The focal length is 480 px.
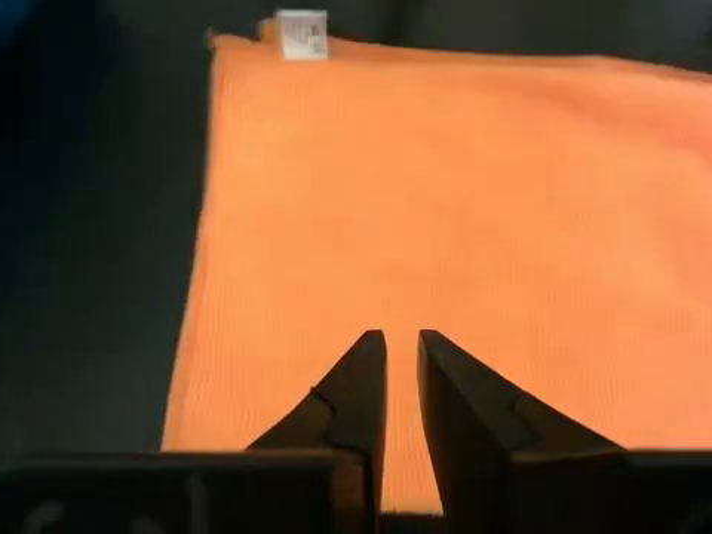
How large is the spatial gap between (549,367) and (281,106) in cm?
16.2

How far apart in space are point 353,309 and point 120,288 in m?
0.09

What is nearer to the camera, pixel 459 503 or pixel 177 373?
pixel 459 503

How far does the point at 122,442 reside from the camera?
164mm

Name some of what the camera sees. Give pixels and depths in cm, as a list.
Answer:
- small white tag (301, 34): 24.1 cm
- orange towel (505, 254): 19.7 cm

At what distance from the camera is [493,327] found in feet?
0.61

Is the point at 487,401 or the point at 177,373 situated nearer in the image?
the point at 487,401

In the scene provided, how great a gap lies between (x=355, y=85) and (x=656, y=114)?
0.15 m

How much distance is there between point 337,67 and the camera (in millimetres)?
234

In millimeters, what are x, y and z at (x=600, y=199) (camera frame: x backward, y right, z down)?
(-209, 107, -30)

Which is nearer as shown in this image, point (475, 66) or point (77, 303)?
point (77, 303)

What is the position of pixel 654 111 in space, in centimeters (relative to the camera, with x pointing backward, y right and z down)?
(-22.9, 14.4, -7.5)

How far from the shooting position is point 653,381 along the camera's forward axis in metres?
0.18

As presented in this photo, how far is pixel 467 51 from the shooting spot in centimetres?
24.2

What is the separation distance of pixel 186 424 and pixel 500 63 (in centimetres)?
21.7

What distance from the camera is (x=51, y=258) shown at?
0.19 m

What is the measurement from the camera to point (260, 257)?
193mm

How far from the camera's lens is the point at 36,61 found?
0.753ft
